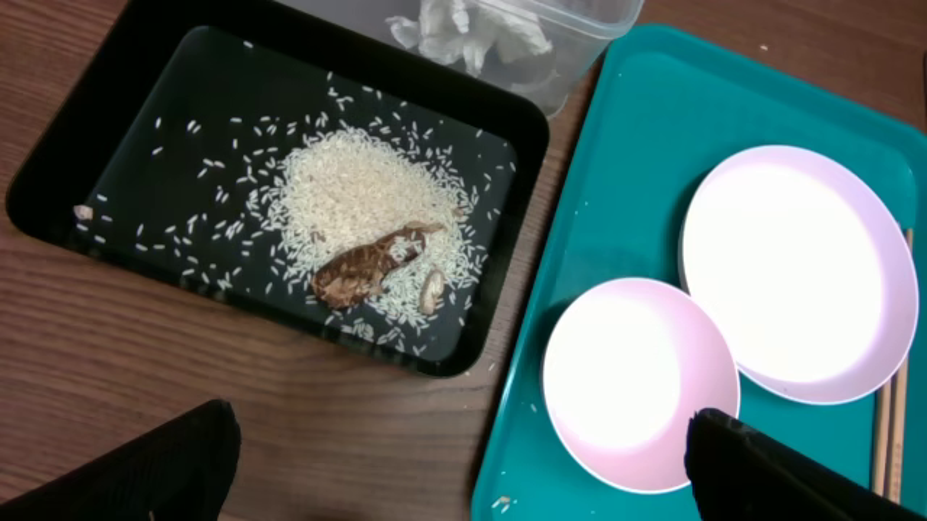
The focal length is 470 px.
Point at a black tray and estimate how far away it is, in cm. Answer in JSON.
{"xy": [178, 71], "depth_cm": 31.2}
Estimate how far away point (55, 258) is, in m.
0.278
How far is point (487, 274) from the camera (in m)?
0.312
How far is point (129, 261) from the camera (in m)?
0.283
